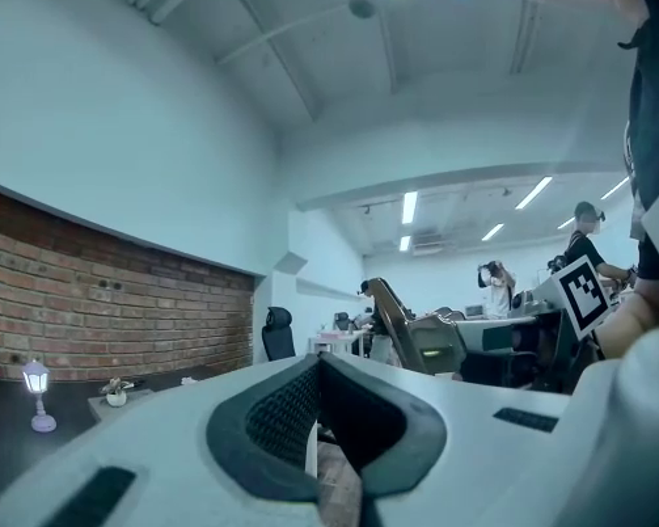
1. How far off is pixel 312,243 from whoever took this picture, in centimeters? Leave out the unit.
271.9
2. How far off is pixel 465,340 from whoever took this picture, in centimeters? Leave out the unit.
16.2
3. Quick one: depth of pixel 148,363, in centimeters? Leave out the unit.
72.5
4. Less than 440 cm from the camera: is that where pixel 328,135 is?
yes
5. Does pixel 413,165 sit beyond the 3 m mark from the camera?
no
